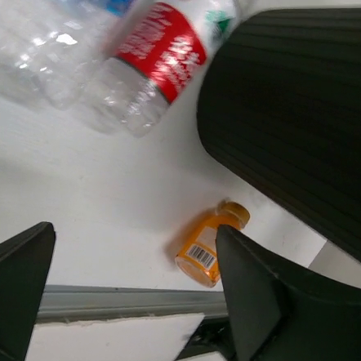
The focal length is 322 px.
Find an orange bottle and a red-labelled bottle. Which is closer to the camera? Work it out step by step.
Orange bottle: pixel (209, 244), depth ~ 41.2 cm
Red-labelled bottle: pixel (151, 64), depth ~ 23.2 cm
Depths: 23.2 < 41.2
Closer: red-labelled bottle
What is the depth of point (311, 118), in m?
0.24
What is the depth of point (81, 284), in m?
0.39
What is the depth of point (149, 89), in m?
0.24
